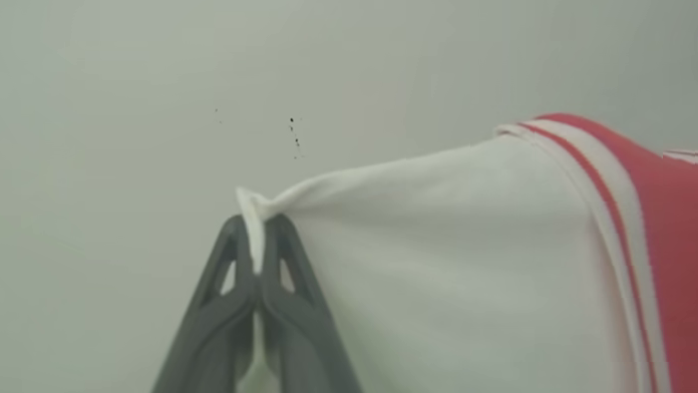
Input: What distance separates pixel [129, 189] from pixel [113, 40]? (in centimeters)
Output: 17.1
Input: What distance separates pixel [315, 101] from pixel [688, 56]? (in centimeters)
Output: 53.0
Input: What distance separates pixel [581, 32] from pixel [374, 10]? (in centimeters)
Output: 28.2
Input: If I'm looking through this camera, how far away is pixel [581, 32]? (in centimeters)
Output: 68.4
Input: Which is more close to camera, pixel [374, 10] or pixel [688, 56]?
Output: pixel [374, 10]
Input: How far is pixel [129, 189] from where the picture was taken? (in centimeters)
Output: 52.4
